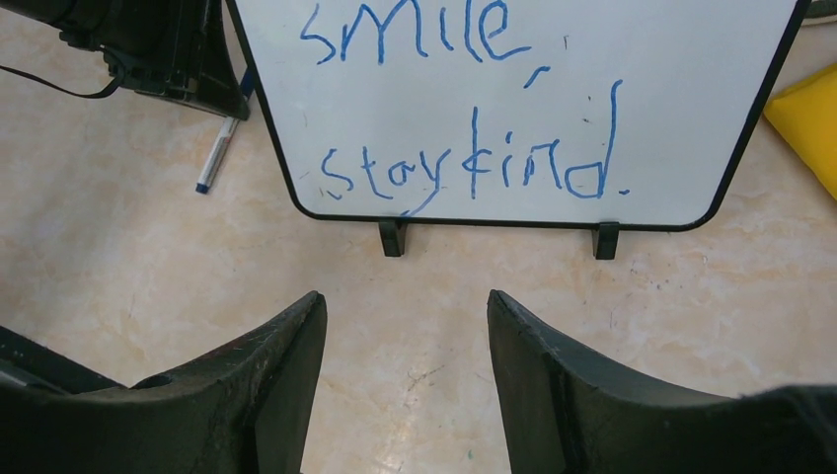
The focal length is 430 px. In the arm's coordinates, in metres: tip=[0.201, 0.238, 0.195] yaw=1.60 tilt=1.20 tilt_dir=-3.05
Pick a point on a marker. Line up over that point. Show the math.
Marker: pixel (231, 122)
Going straight down, the gripper lands at: (448, 345)
Gap right in the image ≈ -0.197 m
Gap up in the image ≈ 0.203 m
Image right, in the arm's axes = (cos(yaw), sin(yaw)) = (cos(1.60), sin(1.60)) = (-0.029, 1.000)
Image up, in the arm's axes = (-sin(yaw), cos(yaw)) = (-1.000, -0.029)
Move = gap right × image right + gap up × image up = -0.197 × (-0.029, 1.000) + 0.203 × (-1.000, -0.029) = (-0.197, -0.203) m
Goal = tip + move = (0.201, 0.238) + (-0.197, -0.203) = (0.004, 0.035) m
Length of the move = √((-0.197)² + (-0.203)²) = 0.283 m
Lined up to begin with (within 0.02 m)? 0.283 ≥ 0.02, so no
